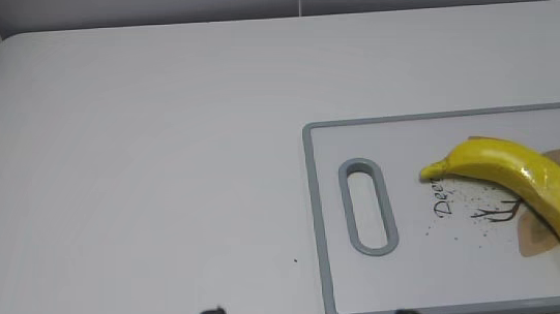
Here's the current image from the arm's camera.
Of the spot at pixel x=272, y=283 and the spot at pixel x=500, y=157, the spot at pixel x=500, y=157 is higher.
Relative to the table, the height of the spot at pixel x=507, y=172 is 3cm.
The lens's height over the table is 34cm.
